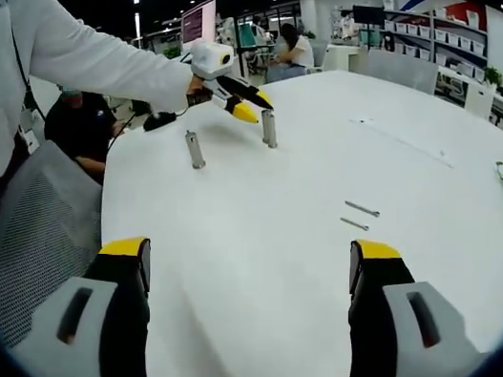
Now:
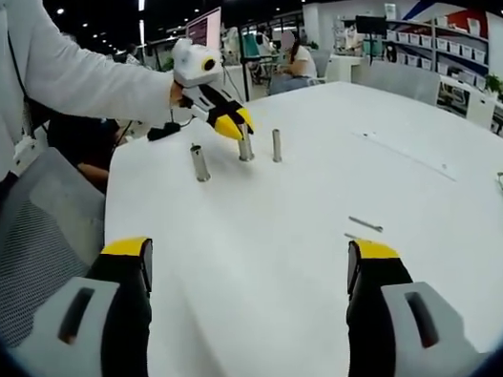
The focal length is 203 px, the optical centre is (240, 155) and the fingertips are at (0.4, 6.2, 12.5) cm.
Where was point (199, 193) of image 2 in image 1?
[194, 180]
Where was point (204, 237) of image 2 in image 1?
[200, 225]
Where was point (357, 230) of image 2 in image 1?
[353, 215]
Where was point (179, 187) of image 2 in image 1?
[175, 175]
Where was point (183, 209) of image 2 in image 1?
[179, 197]
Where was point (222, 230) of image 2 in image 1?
[218, 218]
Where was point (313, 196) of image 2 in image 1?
[309, 181]
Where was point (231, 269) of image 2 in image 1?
[228, 260]
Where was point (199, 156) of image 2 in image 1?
[193, 143]
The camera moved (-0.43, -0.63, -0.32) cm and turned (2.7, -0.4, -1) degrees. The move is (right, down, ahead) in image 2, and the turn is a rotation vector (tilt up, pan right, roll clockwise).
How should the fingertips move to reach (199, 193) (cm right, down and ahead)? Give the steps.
Match in image 1: (194, 180)
Lens distortion: small
Without the rotation = (194, 180) rotated by (-2.7, 0.4, 1) degrees = (195, 189)
Parallax in x = 195 - 199 = -4 px, too small to triangulate
Estimated depth ≈ 33.4 cm
Right of the camera ≈ -7.0 cm
Down from the camera ≈ 6.4 cm
From the fingertips = (right, down, depth) - fingertips = (-7.0, 6.4, 33.4) - (0.4, 6.2, 12.5) = (-7.4, 0.2, 20.9) cm
If I closed now, would that point be between the fingertips? no
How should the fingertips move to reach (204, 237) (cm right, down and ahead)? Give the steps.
Match in image 1: (200, 225)
Lens distortion: small
Without the rotation = (200, 225) rotated by (-2.7, 0.4, 1) degrees = (199, 235)
Parallax in x = 199 - 204 = -5 px, too small to triangulate
Estimated depth ≈ 24.9 cm
Right of the camera ≈ -4.7 cm
Down from the camera ≈ 10.8 cm
From the fingertips = (right, down, depth) - fingertips = (-4.7, 10.8, 24.9) - (0.4, 6.2, 12.5) = (-5.1, 4.6, 12.4) cm
If I closed now, would that point be between the fingertips? no
